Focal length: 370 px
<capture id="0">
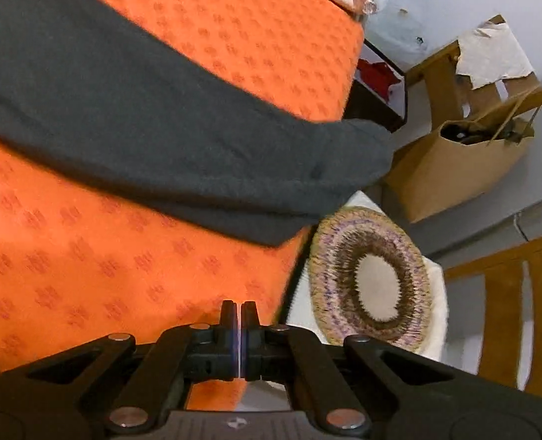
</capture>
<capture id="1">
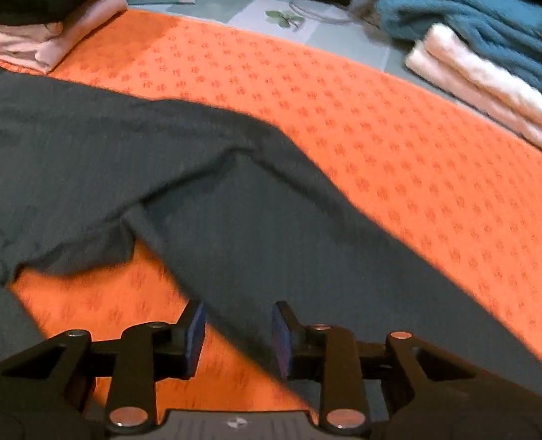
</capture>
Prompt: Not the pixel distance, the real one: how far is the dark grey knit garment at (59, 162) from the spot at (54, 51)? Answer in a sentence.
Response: The spot at (54, 51) lies at a distance from the dark grey knit garment at (59, 162) of about 0.165 metres.

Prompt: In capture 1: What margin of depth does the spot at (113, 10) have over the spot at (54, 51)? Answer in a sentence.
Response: Taking the spot at (54, 51) as the reference, the spot at (113, 10) is farther away by 0.060 metres.

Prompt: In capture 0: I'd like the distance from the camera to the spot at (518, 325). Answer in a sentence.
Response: The distance from the camera to the spot at (518, 325) is 0.607 metres.

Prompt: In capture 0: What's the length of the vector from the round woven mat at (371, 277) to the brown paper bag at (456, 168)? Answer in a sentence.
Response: The Euclidean distance from the round woven mat at (371, 277) to the brown paper bag at (456, 168) measures 0.292 metres.

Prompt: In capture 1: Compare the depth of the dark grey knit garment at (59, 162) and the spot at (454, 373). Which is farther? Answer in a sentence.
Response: Out of the dark grey knit garment at (59, 162) and the spot at (454, 373), the one further from the camera is the dark grey knit garment at (59, 162).

